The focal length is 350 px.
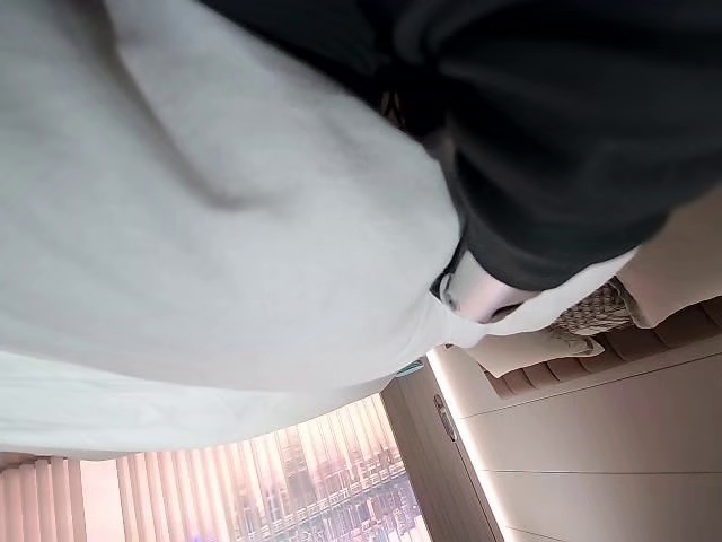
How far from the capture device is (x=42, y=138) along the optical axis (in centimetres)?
9.4

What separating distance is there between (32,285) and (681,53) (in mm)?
193

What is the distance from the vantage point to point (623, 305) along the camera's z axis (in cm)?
112.0

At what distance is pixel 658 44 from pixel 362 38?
0.077m

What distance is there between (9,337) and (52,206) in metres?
0.055

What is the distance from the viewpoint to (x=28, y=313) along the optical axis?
113 millimetres

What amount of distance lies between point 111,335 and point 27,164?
58 millimetres

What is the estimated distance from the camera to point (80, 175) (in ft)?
0.329

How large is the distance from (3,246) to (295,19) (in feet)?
0.332

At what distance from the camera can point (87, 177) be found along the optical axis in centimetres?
10.2

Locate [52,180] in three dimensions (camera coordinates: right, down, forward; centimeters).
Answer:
(-8.7, -3.0, 9.7)

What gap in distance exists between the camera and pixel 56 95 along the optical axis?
0.318 feet

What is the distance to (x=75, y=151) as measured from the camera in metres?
0.098

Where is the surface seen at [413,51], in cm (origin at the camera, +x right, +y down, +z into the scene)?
(1.3, -7.0, 10.4)

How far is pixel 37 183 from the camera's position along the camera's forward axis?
9.4 centimetres

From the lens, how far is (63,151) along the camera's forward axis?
97 millimetres

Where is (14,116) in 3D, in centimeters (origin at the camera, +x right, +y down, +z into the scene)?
(-9.0, -4.4, 8.8)
